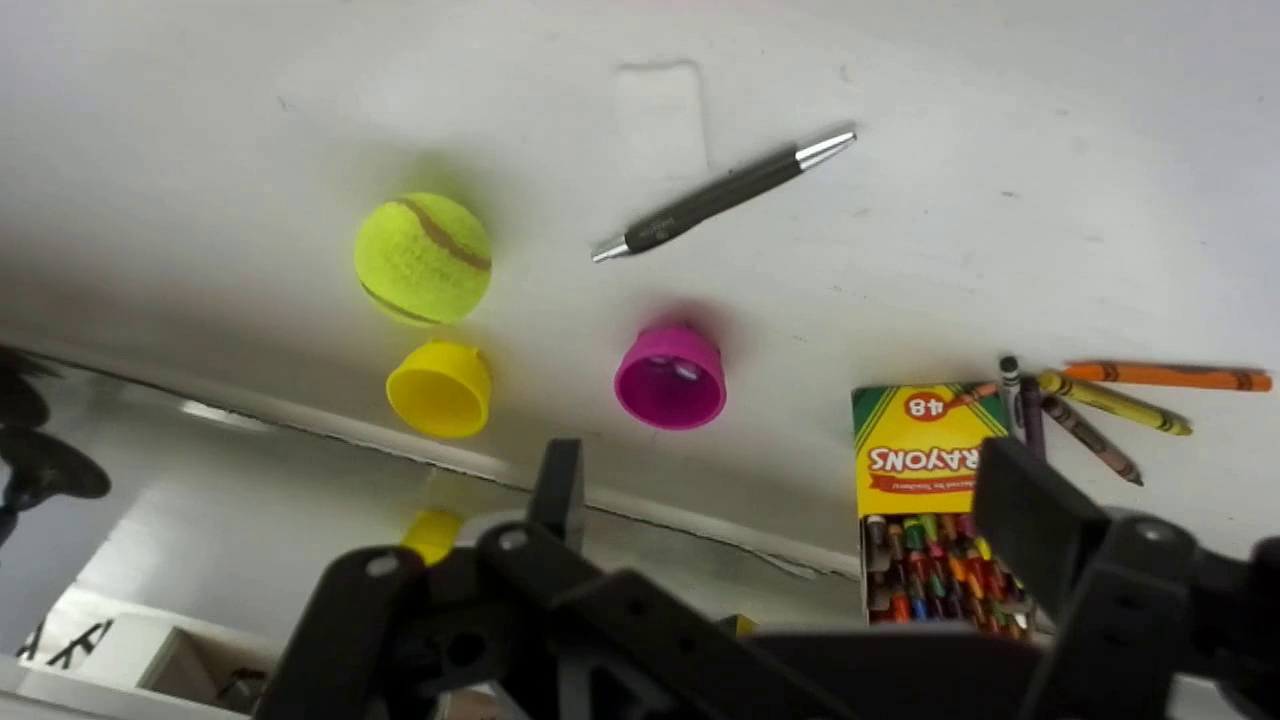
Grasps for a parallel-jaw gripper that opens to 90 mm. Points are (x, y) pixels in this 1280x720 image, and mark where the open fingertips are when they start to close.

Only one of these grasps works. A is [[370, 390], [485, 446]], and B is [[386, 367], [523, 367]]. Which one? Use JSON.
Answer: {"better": "B", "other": "misses"}

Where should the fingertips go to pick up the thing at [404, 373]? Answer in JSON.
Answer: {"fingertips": [[388, 342], [513, 401]]}

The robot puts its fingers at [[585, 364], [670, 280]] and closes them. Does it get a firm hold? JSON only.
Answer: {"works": false, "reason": "slips"}

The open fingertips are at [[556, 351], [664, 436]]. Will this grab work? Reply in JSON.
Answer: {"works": false, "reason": "misses"}

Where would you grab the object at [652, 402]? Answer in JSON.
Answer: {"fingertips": [[604, 345], [748, 374]]}

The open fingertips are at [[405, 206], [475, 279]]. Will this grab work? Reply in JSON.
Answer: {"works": false, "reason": "too_narrow"}

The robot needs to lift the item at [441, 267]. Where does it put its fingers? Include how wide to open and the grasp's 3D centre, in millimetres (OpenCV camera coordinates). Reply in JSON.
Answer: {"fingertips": [[348, 265], [492, 207]], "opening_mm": 88, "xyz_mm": [-105, -58, 337]}

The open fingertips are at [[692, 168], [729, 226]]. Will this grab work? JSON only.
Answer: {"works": true}

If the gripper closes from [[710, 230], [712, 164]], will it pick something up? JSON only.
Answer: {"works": false, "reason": "slips"}

